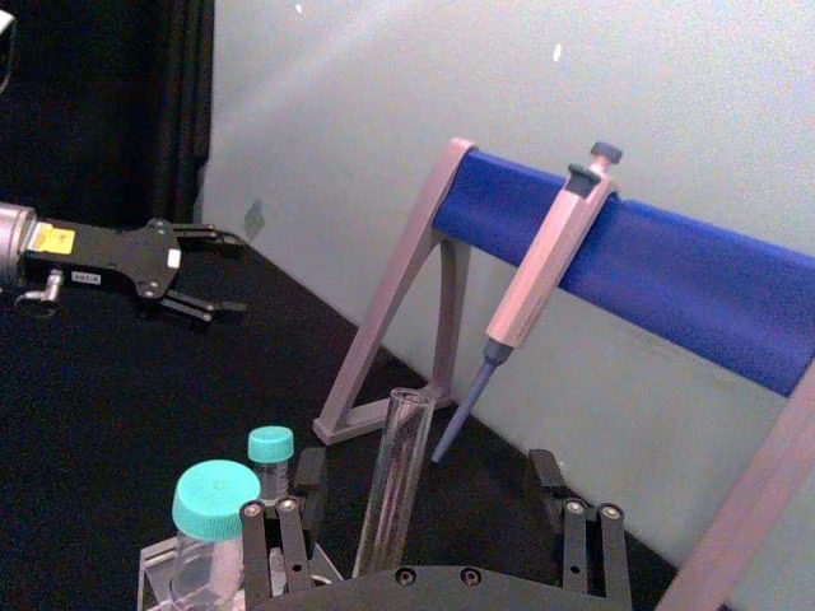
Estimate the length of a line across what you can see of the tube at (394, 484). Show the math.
Actual size ≈ 1.8 cm
Edges: (372, 480), (416, 489)
Apparent size = √((416 - 372)² + (489 - 480)²) = 45 px
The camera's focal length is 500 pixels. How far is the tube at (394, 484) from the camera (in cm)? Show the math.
Distance = focal length × actual size / apparent size = 500 × 1.8 / 45 = 20.0 cm
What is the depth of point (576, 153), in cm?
43.9
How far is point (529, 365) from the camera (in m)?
0.493
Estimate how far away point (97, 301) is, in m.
0.568
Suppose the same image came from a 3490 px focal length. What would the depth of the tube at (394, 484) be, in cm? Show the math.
Distance = focal length × actual size / apparent size = 3490 × 1.8 / 45 = 139.6 cm
